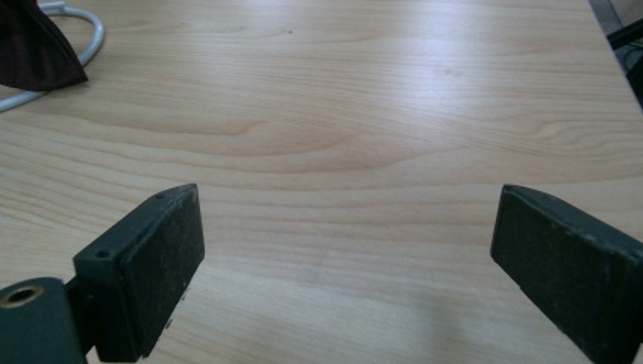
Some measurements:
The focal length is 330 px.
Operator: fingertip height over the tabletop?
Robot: 3.1cm
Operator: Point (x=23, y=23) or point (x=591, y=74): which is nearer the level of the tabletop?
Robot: Point (x=591, y=74)
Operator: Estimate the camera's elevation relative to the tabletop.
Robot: 12.7cm
